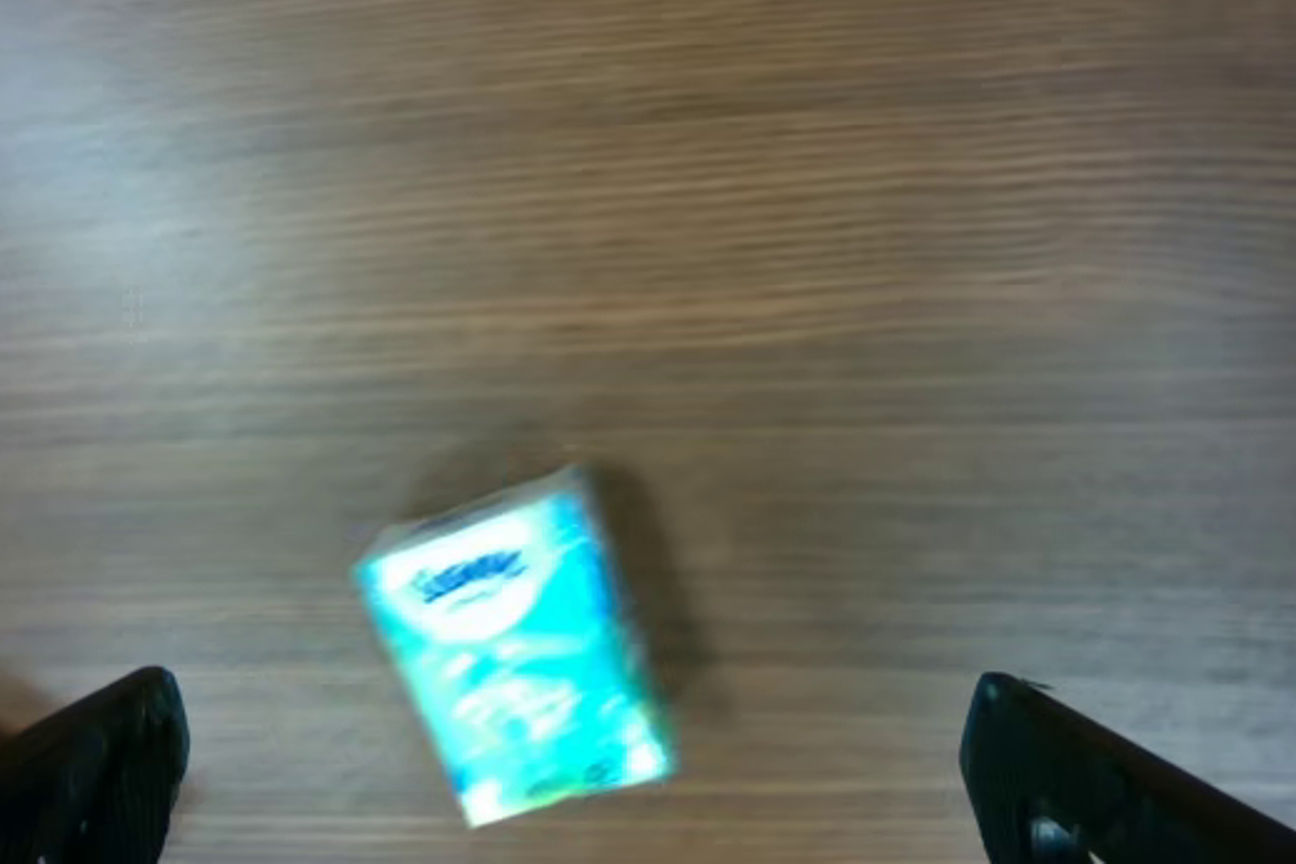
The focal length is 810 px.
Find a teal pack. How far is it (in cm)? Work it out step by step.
Location: (490, 590)
Edges: (413, 692), (624, 620)
Apparent size = √((624 − 413)² + (692 − 620)²) = 223 px
Actual size ≈ 5.1 cm
Distance from the camera = focal length × actual size ÷ apparent size = 810 × 5.1 ÷ 223 = 18.5 cm
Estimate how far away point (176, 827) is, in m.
0.234
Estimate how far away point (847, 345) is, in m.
0.190
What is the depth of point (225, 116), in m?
0.192
